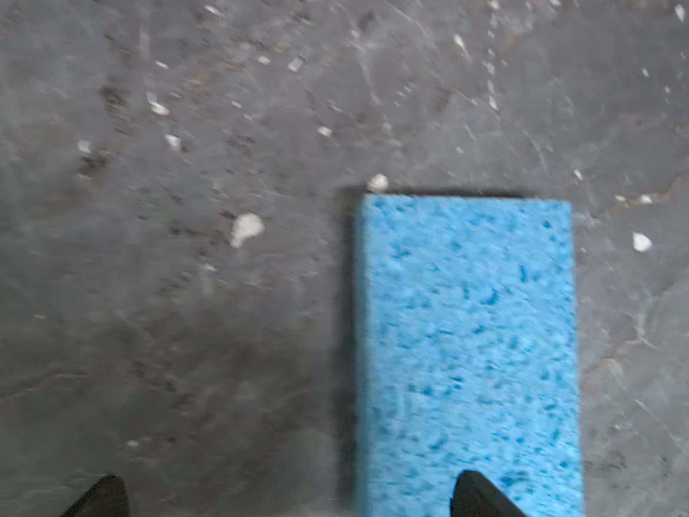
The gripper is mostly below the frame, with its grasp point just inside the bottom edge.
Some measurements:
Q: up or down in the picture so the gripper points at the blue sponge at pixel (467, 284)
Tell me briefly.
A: It's up.
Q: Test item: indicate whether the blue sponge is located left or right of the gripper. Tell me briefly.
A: Going by the photo, right.
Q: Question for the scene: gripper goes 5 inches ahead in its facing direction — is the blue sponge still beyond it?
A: no
